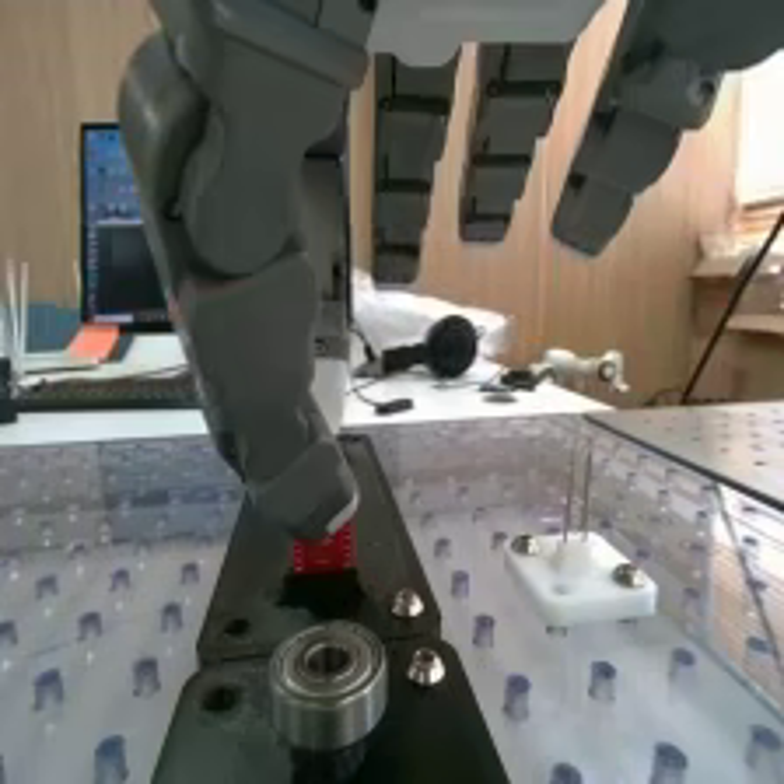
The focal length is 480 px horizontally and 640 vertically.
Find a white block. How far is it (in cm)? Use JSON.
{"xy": [579, 579], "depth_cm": 15.7}
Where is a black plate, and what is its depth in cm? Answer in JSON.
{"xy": [264, 586], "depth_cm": 15.4}
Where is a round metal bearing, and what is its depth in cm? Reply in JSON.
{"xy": [327, 687], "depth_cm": 9.0}
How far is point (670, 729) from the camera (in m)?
0.113
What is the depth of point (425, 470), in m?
0.282
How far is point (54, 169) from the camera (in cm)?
230.7
